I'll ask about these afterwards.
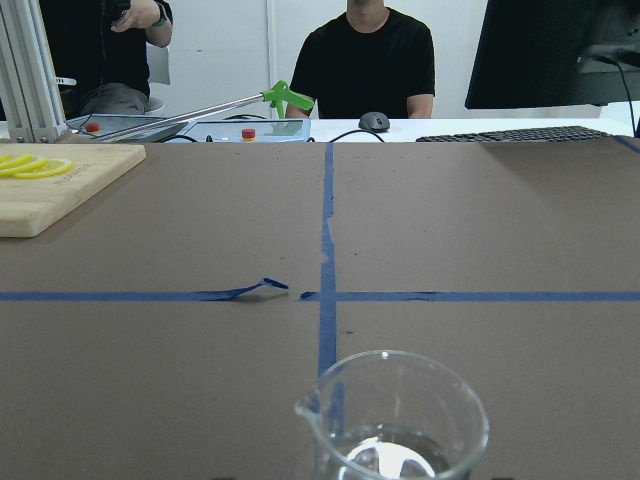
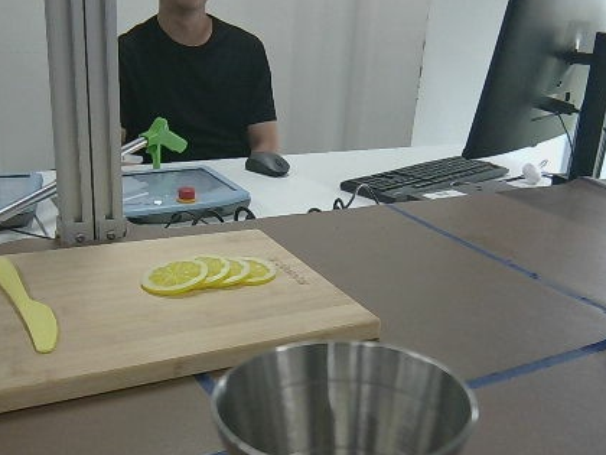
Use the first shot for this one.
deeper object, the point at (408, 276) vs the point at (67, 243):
The point at (67, 243)
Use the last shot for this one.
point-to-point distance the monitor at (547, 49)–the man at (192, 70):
0.957 m
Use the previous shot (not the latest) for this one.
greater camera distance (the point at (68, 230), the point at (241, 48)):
The point at (241, 48)
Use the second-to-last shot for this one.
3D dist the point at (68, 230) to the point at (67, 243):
0.026 m
